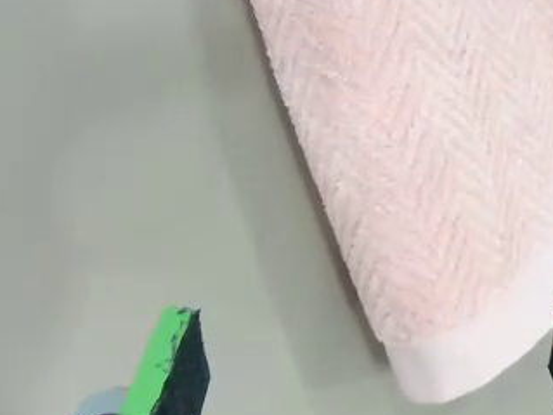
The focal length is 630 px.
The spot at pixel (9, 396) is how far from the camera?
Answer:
Roughly 277 millimeters
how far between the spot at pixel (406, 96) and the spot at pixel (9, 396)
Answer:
Roughly 237 millimeters
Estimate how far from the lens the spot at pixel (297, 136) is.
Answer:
Roughly 309 millimeters
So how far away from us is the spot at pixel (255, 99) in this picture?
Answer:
Roughly 318 millimeters
